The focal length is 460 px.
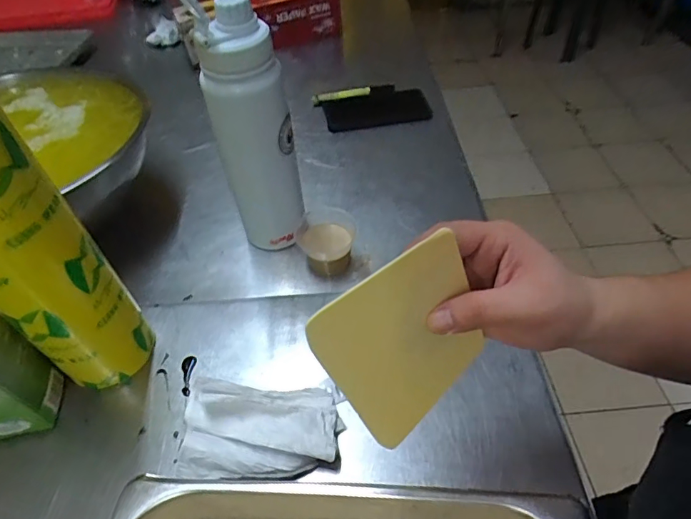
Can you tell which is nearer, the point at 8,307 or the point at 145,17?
the point at 8,307

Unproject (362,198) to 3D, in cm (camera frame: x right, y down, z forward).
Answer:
(2.3, -8.5, 64.1)

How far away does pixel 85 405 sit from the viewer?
1.481 ft

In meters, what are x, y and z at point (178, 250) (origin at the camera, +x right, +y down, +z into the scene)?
(-0.210, -0.011, 0.581)

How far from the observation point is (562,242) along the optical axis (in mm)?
1976

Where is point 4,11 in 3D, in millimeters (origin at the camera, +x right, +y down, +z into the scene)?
(-891, -647, 1207)

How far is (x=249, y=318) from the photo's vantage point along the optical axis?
1.651 feet

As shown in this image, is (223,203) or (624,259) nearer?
(223,203)

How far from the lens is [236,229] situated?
1.999 ft

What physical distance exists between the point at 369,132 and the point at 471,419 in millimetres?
494

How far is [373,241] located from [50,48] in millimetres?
853

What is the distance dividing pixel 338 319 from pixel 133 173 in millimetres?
470

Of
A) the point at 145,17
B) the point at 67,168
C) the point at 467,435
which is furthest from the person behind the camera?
the point at 145,17

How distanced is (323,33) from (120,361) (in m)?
0.779

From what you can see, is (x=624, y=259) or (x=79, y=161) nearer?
(x=79, y=161)

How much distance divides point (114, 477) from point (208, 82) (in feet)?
1.174

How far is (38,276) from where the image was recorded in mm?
364

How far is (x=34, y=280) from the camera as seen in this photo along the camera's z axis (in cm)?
36.3

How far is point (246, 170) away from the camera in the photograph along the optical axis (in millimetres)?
492

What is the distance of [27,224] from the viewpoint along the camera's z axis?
12.35 inches

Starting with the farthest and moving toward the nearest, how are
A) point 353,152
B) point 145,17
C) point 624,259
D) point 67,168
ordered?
point 624,259, point 145,17, point 353,152, point 67,168

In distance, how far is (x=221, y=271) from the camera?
0.558 meters

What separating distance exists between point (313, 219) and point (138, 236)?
0.229m
